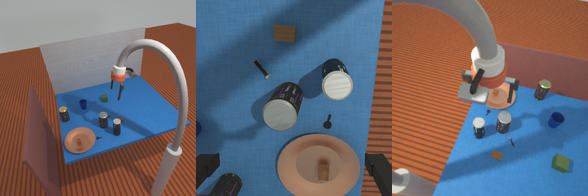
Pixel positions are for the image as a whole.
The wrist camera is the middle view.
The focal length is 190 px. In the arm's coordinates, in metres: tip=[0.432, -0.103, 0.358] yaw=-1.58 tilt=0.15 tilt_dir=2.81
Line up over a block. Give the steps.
Block: at (285, 33)
Where the gripper would land: (313, 66)
Error right in the image ~ -0.062 m
Error up in the image ~ 0.074 m
Image right, in the arm's axes = (cos(yaw), sin(yaw)) = (cos(-1.58), sin(-1.58)) = (-0.009, -1.000)
Image up, in the arm's axes = (-sin(yaw), cos(yaw)) = (1.000, -0.009)
Move = error right * image right + error up * image up = -0.062 * (-0.009, -1.000) + 0.074 * (1.000, -0.009) = (0.075, 0.061) m
Goal = tip + move = (0.432, -0.103) + (0.075, 0.061) = (0.507, -0.042) m
Length of the move = sqrt(0.075**2 + 0.061**2) = 0.097 m
Already lined up (within 0.02 m)? 0.097 >= 0.02, so no
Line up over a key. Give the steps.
Key: at (328, 123)
Where the gripper would land: (313, 66)
Error right in the image ~ 0.038 m
Error up in the image ~ -0.145 m
Image right, in the arm's axes = (cos(yaw), sin(yaw)) = (cos(-1.58), sin(-1.58)) = (-0.009, -1.000)
Image up, in the arm's axes = (-sin(yaw), cos(yaw)) = (1.000, -0.009)
Move = error right * image right + error up * image up = 0.038 * (-0.009, -1.000) + (-0.145) * (1.000, -0.009) = (-0.145, -0.037) m
Goal = tip + move = (0.432, -0.103) + (-0.145, -0.037) = (0.287, -0.140) m
Length of the move = sqrt((-0.145)**2 + (-0.037)**2) = 0.150 m
Already lined up (within 0.02 m)? 0.150 >= 0.02, so no
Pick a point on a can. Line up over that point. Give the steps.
Can: at (336, 80)
Where the gripper would land: (313, 66)
Error right in the image ~ 0.044 m
Error up in the image ~ 0.005 m (as if seen from straight overhead; perspective puts the point's pixel below the landing spot)
Image right, in the arm's axes = (cos(yaw), sin(yaw)) = (cos(-1.58), sin(-1.58)) = (-0.009, -1.000)
Image up, in the arm's axes = (-sin(yaw), cos(yaw)) = (1.000, -0.009)
Move = error right * image right + error up * image up = 0.044 * (-0.009, -1.000) + 0.005 * (1.000, -0.009) = (0.005, -0.044) m
Goal = tip + move = (0.432, -0.103) + (0.005, -0.044) = (0.437, -0.147) m
Length of the move = sqrt(0.005**2 + (-0.044)**2) = 0.044 m
Already lined up (within 0.02 m)? 0.044 >= 0.02, so no
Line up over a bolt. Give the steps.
Bolt: at (262, 70)
Where the gripper would land: (313, 66)
Error right in the image ~ -0.118 m
Error up in the image ~ -0.008 m
Image right, in the arm's axes = (cos(yaw), sin(yaw)) = (cos(-1.58), sin(-1.58)) = (-0.009, -1.000)
Image up, in the arm's axes = (-sin(yaw), cos(yaw)) = (1.000, -0.009)
Move = error right * image right + error up * image up = -0.118 * (-0.009, -1.000) + (-0.008) * (1.000, -0.009) = (-0.007, 0.118) m
Goal = tip + move = (0.432, -0.103) + (-0.007, 0.118) = (0.425, 0.015) m
Length of the move = sqrt((-0.007)**2 + 0.118**2) = 0.118 m
Already lined up (within 0.02 m)? 0.118 >= 0.02, so no
